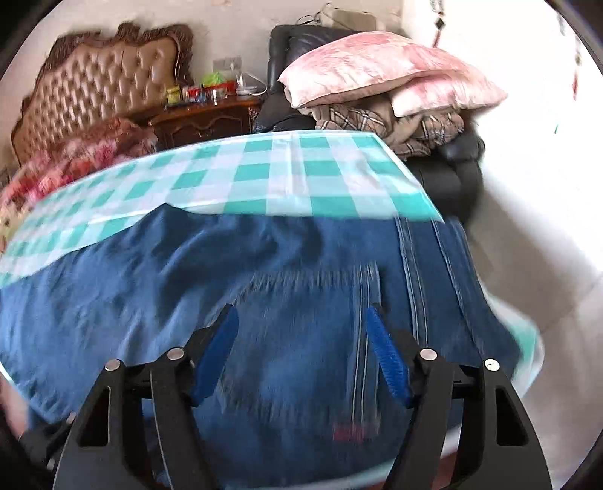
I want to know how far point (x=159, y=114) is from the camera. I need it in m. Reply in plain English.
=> 0.896m, roughly.
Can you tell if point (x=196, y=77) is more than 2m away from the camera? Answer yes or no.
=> no
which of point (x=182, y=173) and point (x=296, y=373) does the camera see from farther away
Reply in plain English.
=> Point (x=182, y=173).
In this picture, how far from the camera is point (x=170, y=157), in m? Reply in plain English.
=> About 0.435m from the camera.
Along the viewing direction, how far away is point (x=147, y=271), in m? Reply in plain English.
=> About 0.206m.
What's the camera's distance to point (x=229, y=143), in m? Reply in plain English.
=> Point (x=229, y=143) sits about 0.453m away.
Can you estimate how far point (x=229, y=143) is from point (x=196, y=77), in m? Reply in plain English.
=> About 1.130m.
